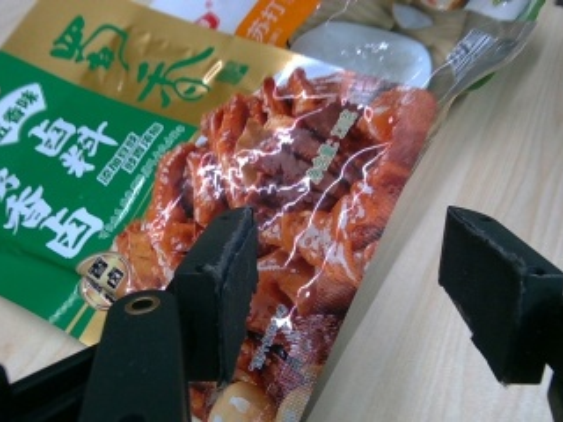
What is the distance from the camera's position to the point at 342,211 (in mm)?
159

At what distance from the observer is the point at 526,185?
194mm

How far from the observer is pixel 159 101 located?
196 mm

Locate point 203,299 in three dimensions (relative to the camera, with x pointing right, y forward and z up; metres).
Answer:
(-0.015, 0.075, -0.017)

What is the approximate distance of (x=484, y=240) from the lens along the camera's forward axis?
0.079m

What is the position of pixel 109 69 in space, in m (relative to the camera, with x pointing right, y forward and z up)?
(-0.091, 0.212, 0.075)

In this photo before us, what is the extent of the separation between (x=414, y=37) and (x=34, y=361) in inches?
8.99

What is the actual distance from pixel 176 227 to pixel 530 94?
0.777ft

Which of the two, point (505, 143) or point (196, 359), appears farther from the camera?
point (505, 143)

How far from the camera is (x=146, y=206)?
172 millimetres

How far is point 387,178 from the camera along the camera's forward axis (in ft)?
0.534

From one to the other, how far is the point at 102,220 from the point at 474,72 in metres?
0.196

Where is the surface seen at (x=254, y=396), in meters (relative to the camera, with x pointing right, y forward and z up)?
(-0.010, 0.140, -0.068)

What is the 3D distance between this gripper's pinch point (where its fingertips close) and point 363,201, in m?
0.052

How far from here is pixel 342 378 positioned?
5.70 inches

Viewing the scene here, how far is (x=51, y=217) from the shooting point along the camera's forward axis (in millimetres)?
178

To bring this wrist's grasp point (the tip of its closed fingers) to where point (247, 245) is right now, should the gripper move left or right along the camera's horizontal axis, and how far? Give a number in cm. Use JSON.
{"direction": "left", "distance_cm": 2.8}

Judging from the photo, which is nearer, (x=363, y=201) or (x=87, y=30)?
(x=363, y=201)

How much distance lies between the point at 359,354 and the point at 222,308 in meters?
0.093

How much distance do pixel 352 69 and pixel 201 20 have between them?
4.41 inches

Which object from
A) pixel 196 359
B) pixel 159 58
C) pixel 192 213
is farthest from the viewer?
pixel 159 58

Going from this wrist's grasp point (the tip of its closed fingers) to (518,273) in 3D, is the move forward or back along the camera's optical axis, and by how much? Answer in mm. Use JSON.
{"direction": "back", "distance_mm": 45}

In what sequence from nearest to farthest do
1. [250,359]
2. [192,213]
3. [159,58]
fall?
[250,359] < [192,213] < [159,58]

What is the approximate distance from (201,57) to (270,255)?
0.383 feet

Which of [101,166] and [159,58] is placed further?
[159,58]

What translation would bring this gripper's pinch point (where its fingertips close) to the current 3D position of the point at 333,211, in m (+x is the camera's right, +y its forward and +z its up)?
(0.002, 0.047, 0.007)

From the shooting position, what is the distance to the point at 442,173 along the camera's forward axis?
20.1cm
